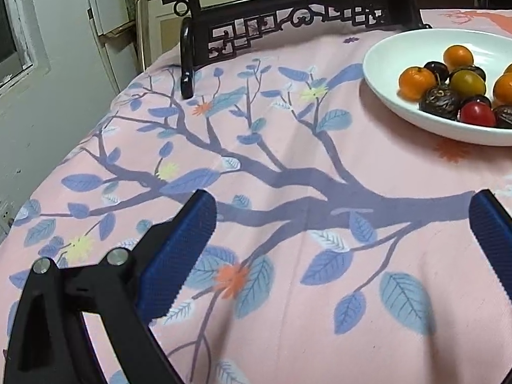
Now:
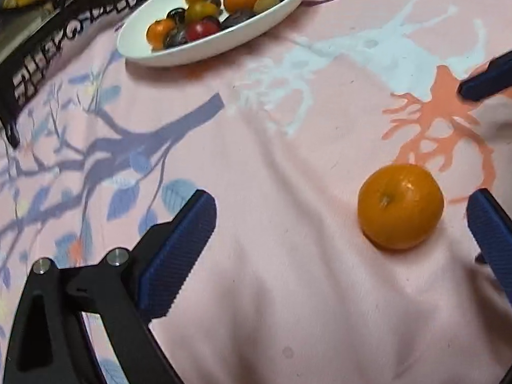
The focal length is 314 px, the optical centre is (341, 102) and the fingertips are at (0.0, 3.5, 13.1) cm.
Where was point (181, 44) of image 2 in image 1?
[449, 116]
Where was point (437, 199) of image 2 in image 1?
out of view
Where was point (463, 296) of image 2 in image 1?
out of view
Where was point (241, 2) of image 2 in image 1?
out of view
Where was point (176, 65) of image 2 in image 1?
[429, 132]
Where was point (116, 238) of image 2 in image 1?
[304, 305]
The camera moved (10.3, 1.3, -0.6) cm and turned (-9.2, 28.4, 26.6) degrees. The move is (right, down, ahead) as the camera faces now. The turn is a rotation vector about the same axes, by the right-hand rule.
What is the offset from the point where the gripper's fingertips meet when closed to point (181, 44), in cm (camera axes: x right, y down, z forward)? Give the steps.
In image 1: (449, 116)
Lens distortion: too large to triangulate
Estimated depth ~ 28.0 cm
Right of the camera ~ -16.0 cm
Down from the camera ~ -5.8 cm
Offset = (right, down, depth) - fingertips = (-16.0, -5.8, 28.0) - (0.0, 3.5, 13.1) = (-16.0, -9.3, 14.9) cm
Between the fingers? no
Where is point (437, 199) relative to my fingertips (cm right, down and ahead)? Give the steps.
In image 1: out of view, so can't triangulate
Estimated depth ~ 13.5 cm
Right of the camera ~ 4.4 cm
Down from the camera ~ 4.5 cm
Offset = (right, down, depth) - fingertips = (4.4, 4.5, 13.5) - (0.0, 3.5, 13.1) = (4.4, 1.0, 0.4) cm
Between the fingers? maybe
